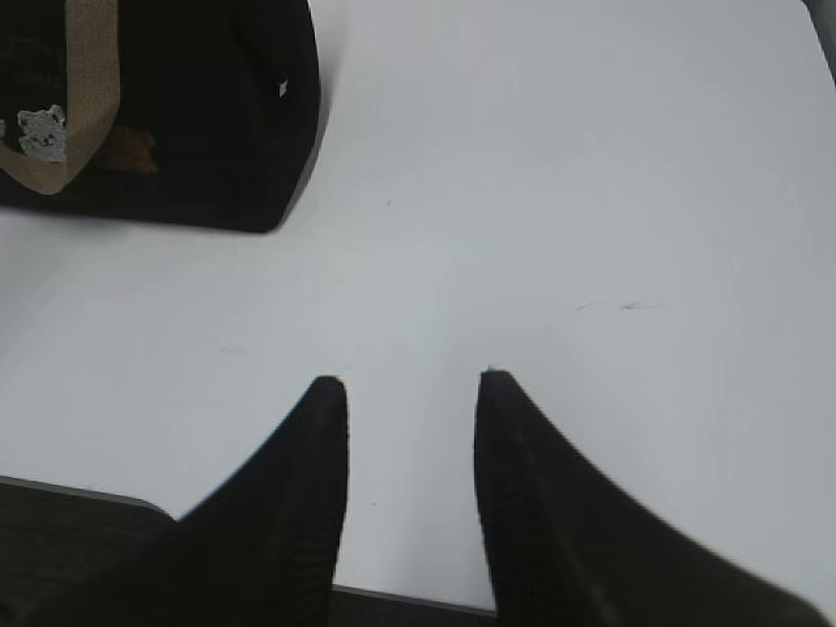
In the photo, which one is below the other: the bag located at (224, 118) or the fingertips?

The fingertips.

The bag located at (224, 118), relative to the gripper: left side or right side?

Left.

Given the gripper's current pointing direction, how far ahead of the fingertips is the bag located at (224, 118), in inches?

11.1 inches.

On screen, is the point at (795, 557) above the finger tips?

No.

